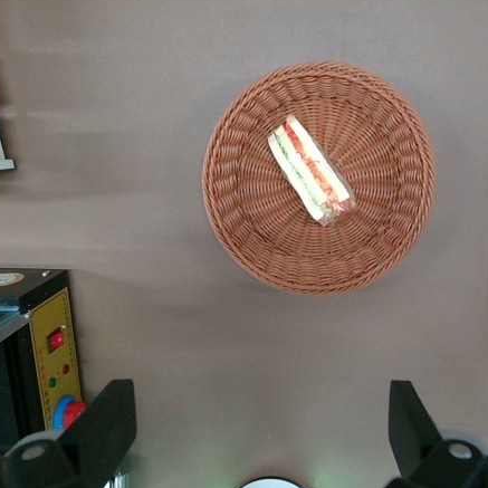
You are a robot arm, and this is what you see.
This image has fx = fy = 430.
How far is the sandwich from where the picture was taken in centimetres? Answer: About 49.4 centimetres
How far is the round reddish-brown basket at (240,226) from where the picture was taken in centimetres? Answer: About 58.9 centimetres
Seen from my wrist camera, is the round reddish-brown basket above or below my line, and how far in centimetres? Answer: 1.1 centimetres up
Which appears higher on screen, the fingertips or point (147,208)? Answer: Point (147,208)
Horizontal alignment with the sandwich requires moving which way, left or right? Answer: Right
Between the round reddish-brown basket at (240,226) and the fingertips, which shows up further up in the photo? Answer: The round reddish-brown basket at (240,226)
